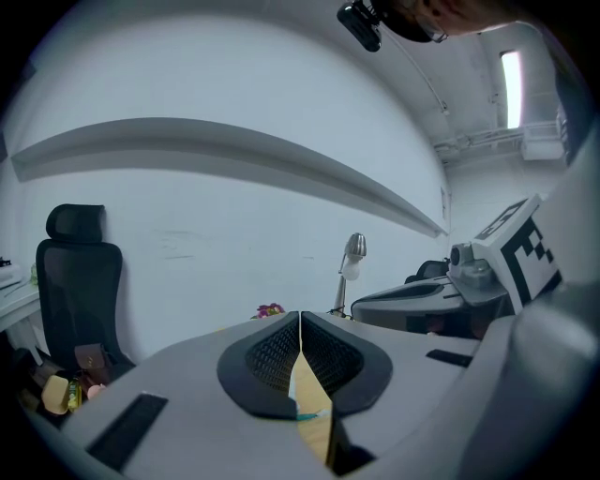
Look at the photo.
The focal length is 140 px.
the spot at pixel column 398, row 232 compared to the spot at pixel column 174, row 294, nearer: the spot at pixel column 174, row 294
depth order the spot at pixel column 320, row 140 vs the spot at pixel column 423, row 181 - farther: the spot at pixel column 423, row 181
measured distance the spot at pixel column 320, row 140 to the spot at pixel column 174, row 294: 992 millimetres
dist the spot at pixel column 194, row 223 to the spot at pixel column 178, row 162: 295 millimetres
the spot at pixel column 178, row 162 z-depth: 468 millimetres
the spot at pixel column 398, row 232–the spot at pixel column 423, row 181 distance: 810 millimetres
